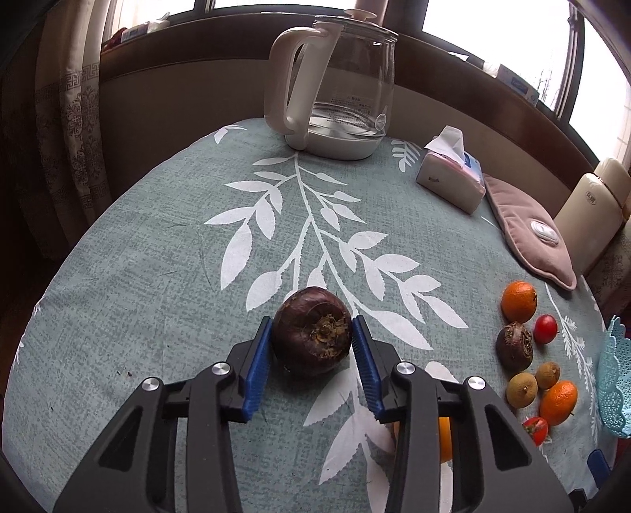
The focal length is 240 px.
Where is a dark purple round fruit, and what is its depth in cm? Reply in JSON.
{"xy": [312, 323], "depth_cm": 10.5}
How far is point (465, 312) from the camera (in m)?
0.162
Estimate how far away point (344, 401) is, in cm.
11.0
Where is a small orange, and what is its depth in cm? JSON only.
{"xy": [518, 303], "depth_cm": 15.1}
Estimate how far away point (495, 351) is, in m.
0.142
